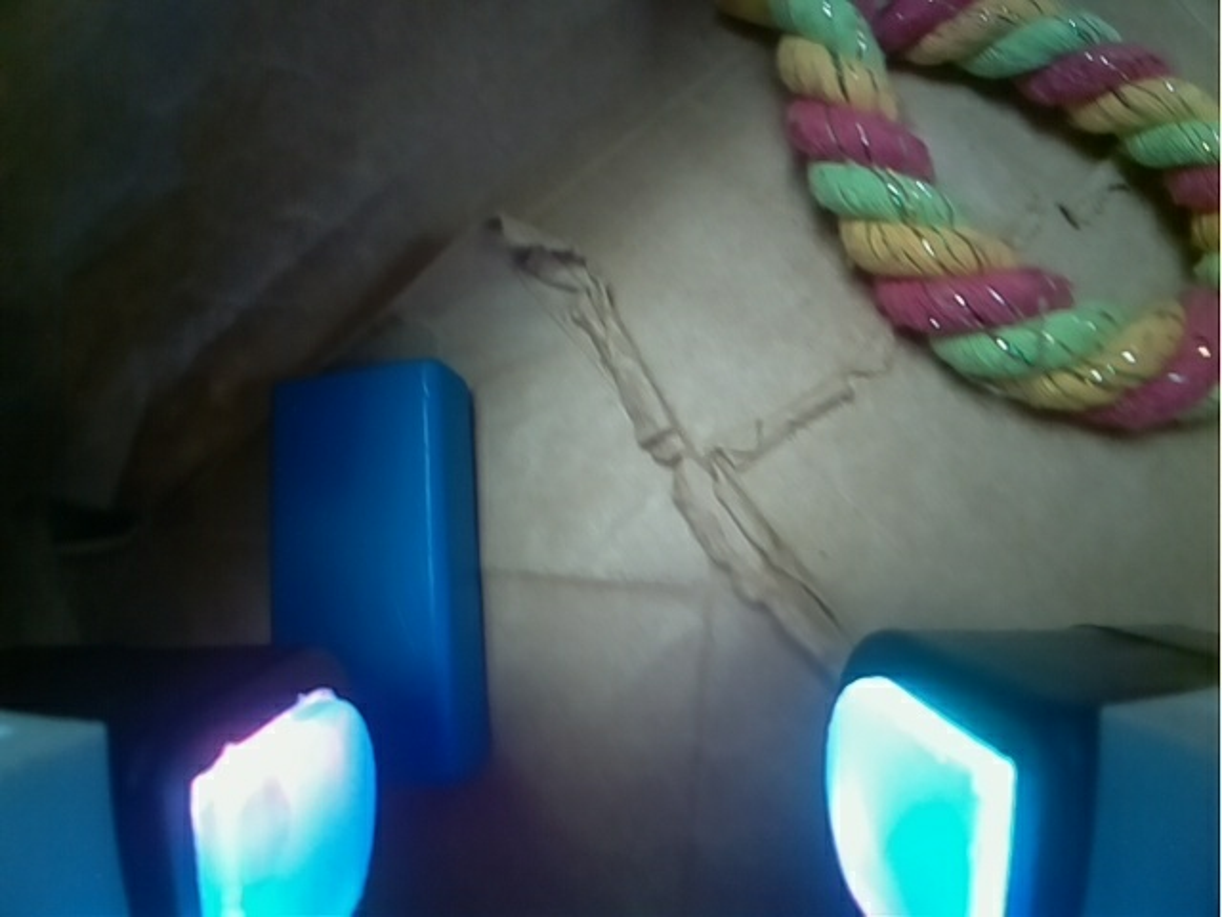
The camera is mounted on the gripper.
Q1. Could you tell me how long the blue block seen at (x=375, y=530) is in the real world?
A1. 2.5 inches

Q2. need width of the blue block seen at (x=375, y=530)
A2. 1.3 inches

